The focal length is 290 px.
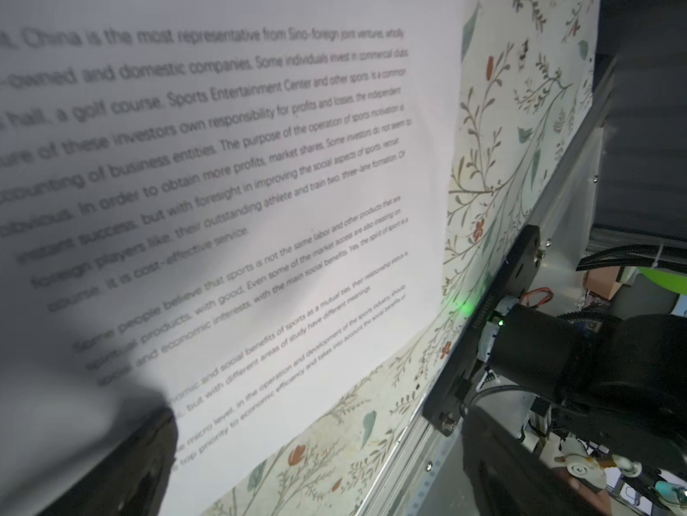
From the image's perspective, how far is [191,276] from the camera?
0.286 ft

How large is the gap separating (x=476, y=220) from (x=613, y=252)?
1.450 feet

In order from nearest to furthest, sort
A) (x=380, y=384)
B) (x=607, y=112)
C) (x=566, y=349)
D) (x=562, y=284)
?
(x=380, y=384) → (x=566, y=349) → (x=607, y=112) → (x=562, y=284)

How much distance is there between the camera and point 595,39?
276 mm

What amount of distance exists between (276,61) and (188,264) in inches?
2.54

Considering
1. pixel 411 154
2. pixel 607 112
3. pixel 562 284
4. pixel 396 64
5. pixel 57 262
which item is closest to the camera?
pixel 57 262

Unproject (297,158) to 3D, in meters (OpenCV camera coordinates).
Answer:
(-0.017, -0.033, 0.102)

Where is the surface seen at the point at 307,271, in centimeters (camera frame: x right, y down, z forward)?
(-1.5, 0.5, 12.0)

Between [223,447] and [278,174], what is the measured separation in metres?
0.103

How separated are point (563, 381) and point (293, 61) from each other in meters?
0.269

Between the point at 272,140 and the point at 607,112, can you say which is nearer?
the point at 272,140

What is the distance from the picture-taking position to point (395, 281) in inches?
6.53

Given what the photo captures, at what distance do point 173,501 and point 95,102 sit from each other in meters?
0.128

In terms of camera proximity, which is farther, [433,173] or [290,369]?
[433,173]

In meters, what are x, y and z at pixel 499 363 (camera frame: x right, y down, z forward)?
(0.133, 0.085, 0.263)

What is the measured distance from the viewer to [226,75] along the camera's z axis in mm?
79

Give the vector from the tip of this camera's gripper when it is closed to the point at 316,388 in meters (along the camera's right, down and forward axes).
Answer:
(-0.005, 0.010, 0.050)

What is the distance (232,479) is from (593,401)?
23.4cm

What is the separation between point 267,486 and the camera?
139mm

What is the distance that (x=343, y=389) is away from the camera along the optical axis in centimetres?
16.0

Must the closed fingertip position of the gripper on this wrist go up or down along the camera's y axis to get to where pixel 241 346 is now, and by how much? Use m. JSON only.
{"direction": "up", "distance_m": 0.019}

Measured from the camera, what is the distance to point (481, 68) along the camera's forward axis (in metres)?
0.167

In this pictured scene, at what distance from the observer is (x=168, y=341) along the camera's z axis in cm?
8.7

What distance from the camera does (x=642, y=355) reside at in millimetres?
204

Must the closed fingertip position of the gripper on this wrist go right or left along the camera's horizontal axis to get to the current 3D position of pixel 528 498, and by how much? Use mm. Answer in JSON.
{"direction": "right", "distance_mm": 51}

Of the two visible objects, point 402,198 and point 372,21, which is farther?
point 402,198

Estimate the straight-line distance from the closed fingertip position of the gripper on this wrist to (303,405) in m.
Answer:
0.051
